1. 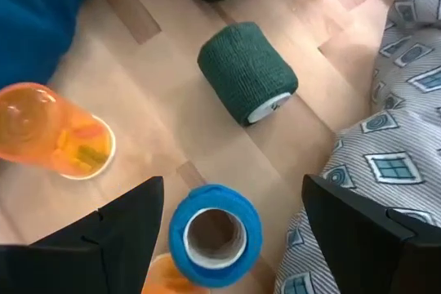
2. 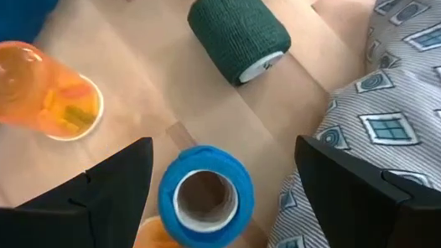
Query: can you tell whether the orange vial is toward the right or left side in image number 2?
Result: Left.
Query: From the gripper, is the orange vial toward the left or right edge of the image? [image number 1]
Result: Left.
